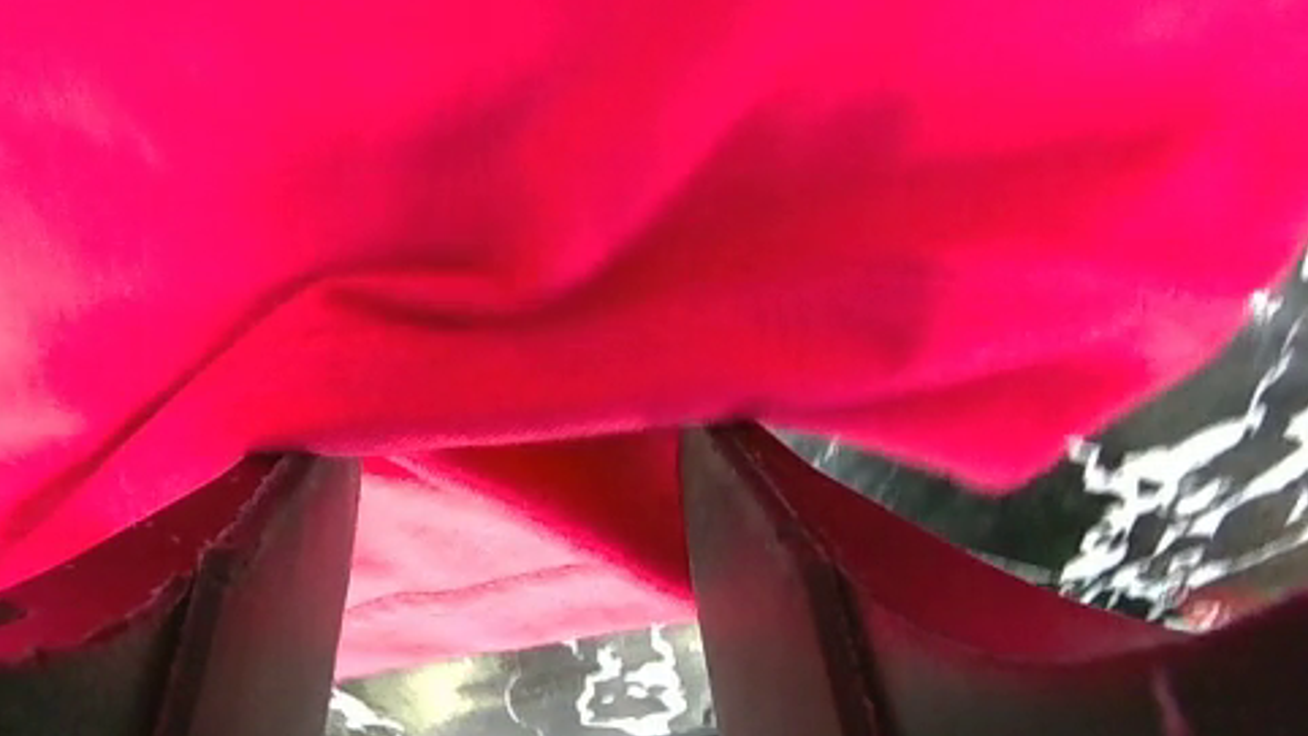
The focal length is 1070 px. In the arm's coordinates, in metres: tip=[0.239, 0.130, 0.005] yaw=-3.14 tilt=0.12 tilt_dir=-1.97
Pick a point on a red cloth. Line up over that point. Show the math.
Red cloth: pixel (218, 31)
Spot straight below the gripper: (513, 410)
Error right in the image ~ -0.029 m
Error up in the image ~ 0.061 m
Image right, in the arm's axes = (cos(yaw), sin(yaw)) = (cos(-3.14), sin(-3.14)) = (-1.000, -0.002)
Image up, in the arm's axes = (-sin(yaw), cos(yaw)) = (0.002, -1.000)
Move = error right * image right + error up * image up = -0.029 * (-1.000, -0.002) + 0.061 * (0.002, -1.000) = (0.029, -0.061) m
Goal = tip + move = (0.239, 0.130) + (0.029, -0.061) = (0.268, 0.069) m
Length of the move = sqrt(0.029**2 + (-0.061)**2) = 0.068 m
Lined up already (within 0.02 m)? 0.068 >= 0.02, so no
